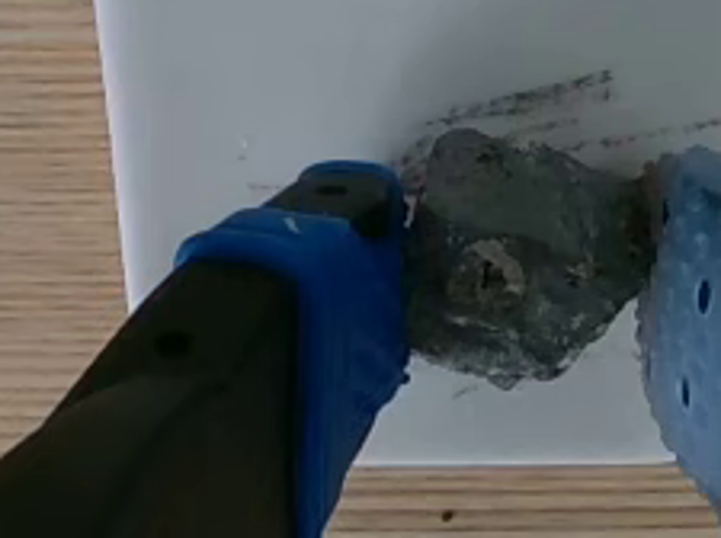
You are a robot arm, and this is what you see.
the grey mineral chunk width: 24 millimetres
